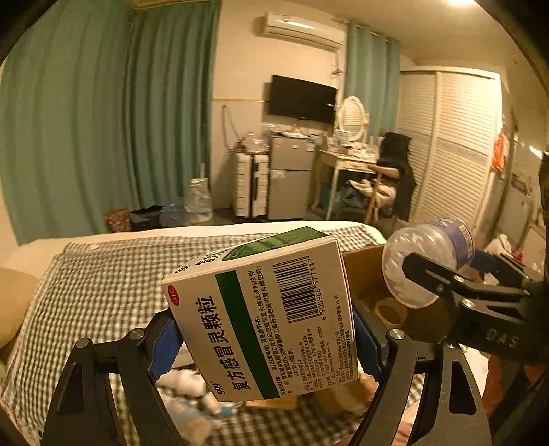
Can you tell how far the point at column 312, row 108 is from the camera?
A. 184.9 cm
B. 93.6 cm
A.
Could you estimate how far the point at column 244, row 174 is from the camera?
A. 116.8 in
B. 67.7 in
B.
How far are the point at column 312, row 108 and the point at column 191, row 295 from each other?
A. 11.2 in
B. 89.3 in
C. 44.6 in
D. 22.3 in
B.
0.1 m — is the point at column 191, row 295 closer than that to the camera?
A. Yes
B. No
A.
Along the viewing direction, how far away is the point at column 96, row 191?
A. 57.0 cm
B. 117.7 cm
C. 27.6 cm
B.
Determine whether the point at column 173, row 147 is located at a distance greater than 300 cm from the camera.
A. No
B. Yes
A.
